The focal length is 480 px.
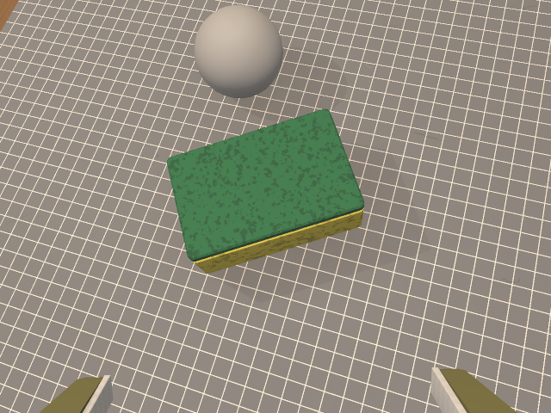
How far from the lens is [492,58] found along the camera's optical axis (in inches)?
12.51

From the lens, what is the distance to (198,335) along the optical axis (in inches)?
10.97

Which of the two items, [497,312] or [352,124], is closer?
[497,312]

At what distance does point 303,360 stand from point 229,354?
42 mm

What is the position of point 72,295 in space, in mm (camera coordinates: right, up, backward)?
(-125, -55, -296)

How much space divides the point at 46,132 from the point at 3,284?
0.109 meters

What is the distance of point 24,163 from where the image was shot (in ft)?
1.098

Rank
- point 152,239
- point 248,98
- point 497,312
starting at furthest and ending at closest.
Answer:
point 248,98 → point 152,239 → point 497,312

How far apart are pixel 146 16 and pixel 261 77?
0.132 meters

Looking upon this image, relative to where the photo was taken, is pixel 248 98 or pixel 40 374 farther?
pixel 248 98

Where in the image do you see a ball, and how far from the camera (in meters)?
[238,52], 0.282 meters

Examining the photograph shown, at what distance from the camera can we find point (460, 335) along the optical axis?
261 millimetres

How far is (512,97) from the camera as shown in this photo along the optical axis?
30.6 cm

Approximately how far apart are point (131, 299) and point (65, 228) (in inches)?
2.71

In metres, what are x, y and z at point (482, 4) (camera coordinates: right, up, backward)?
(0.143, 0.139, -0.333)

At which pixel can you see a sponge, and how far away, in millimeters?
(264, 192), 265 millimeters

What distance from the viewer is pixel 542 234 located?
0.900 feet

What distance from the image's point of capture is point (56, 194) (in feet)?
1.059

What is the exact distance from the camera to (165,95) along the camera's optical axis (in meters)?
0.340
